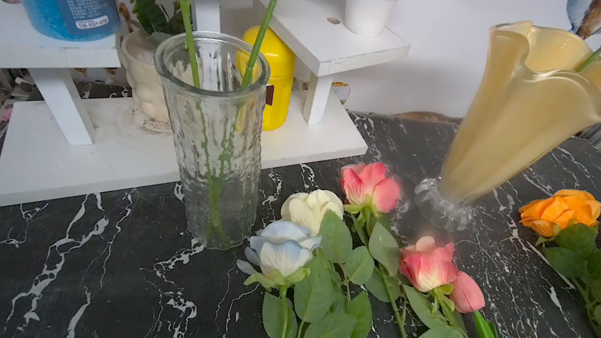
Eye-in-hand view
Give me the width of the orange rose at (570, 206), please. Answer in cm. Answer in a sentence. A gripper closing on the orange rose at (570, 206) needs an opening of about 5.1 cm.
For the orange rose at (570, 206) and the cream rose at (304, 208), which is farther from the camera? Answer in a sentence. Checking the orange rose at (570, 206) against the cream rose at (304, 208), the farther from the camera turns out to be the orange rose.
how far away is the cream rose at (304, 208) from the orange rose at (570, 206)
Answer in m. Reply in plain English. Straight-line distance, the orange rose at (570, 206) to the cream rose at (304, 208): 0.418 m.
